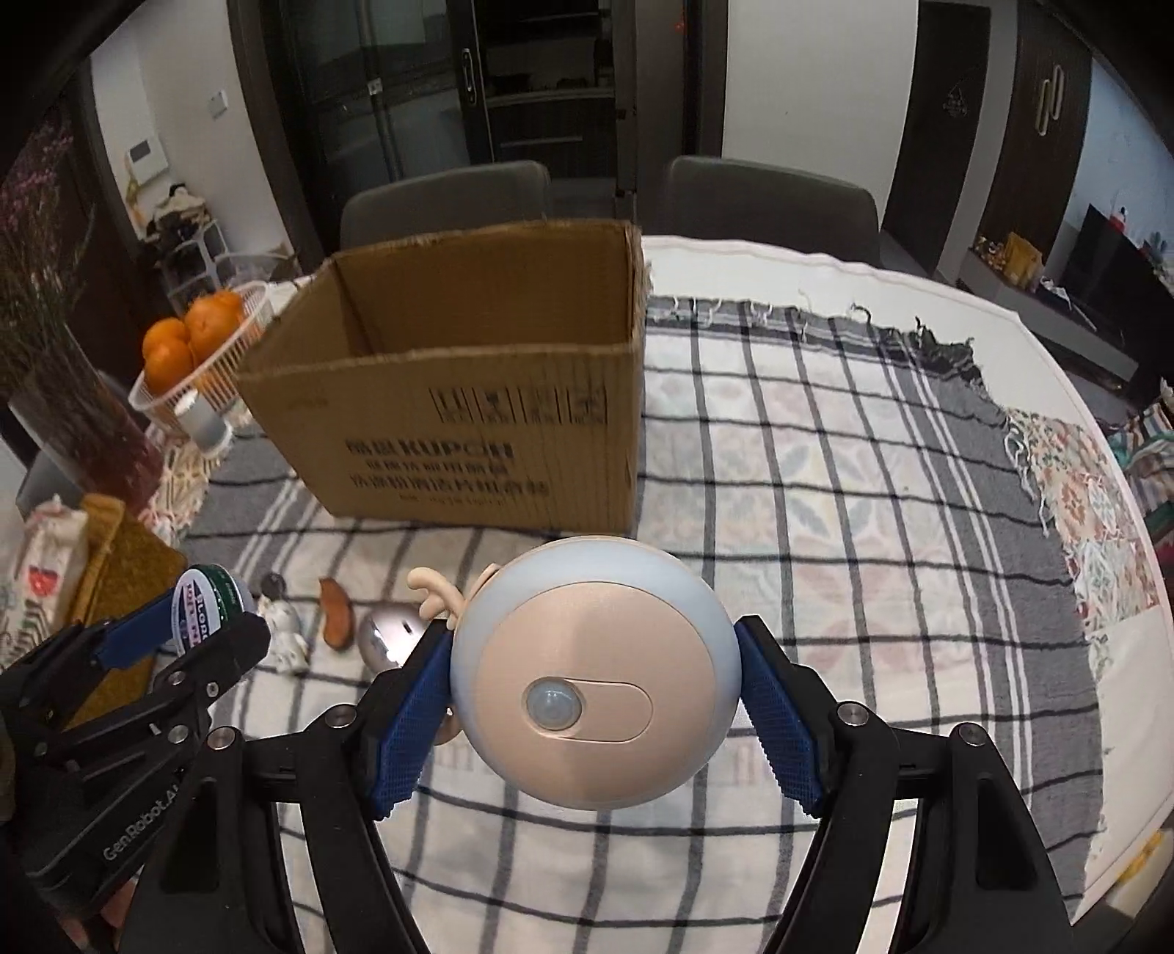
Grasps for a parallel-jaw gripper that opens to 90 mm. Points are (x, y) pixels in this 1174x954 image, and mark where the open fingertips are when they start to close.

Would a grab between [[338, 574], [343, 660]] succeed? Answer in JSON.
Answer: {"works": true}

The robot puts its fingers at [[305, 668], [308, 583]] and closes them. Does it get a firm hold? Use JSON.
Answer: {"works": false, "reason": "misses"}

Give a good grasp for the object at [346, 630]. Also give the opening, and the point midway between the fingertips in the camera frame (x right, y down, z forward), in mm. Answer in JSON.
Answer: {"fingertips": [[316, 622], [367, 605]], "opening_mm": 45, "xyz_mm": [-174, 75, 269]}

